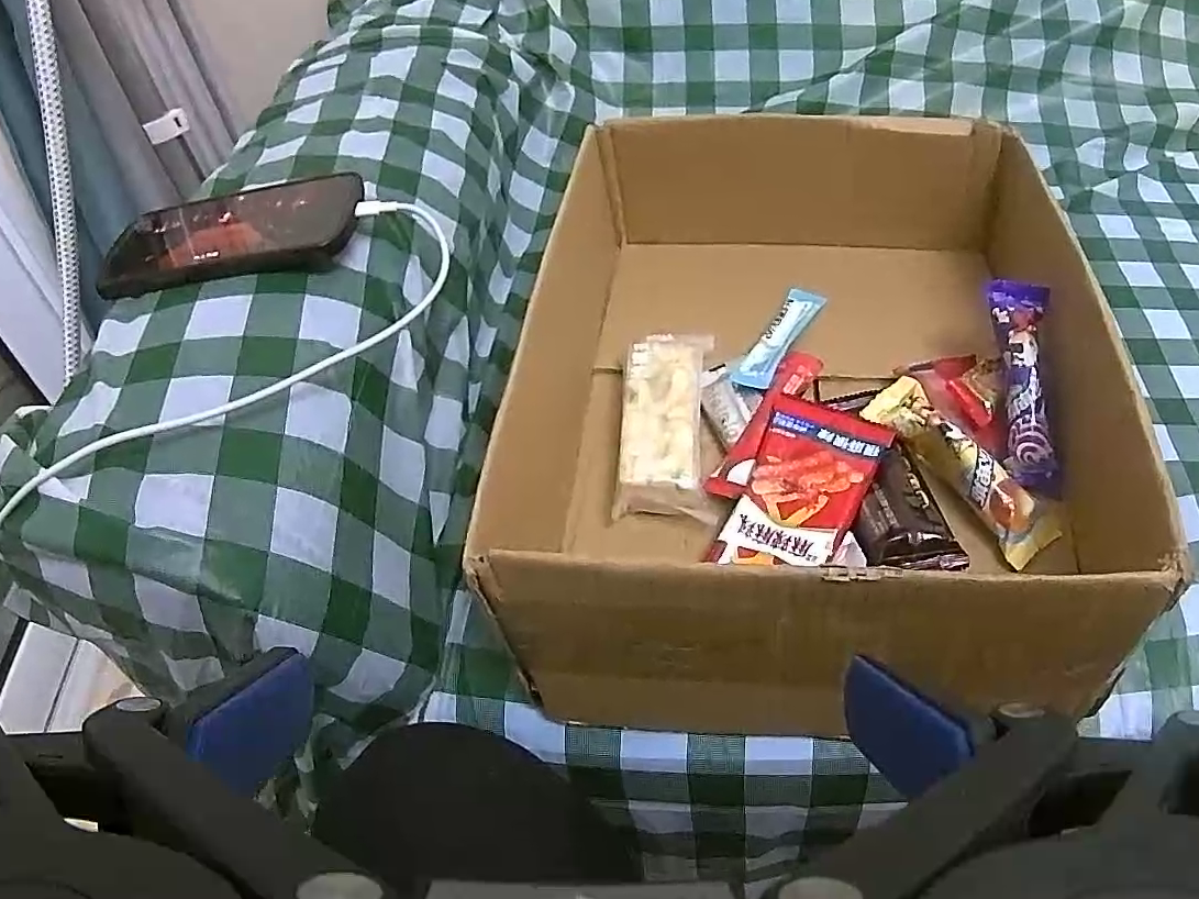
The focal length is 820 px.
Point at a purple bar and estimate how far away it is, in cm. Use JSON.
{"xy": [1023, 383], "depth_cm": 38.8}
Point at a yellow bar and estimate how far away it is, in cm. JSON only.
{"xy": [972, 465], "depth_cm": 37.3}
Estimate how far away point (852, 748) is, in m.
0.363
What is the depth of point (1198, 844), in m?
0.054
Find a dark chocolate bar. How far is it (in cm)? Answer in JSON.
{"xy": [909, 521], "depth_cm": 37.6}
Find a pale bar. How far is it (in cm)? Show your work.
Position in the image: (659, 428)
Edges: (620, 427), (701, 427)
Apparent span = 701 - 620 = 81 px
Real span: about 4.3 cm
Depth = focal length * real span / apparent span = 820 * 4.3 / 81 = 43.5 cm
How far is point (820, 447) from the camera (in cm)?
40.2
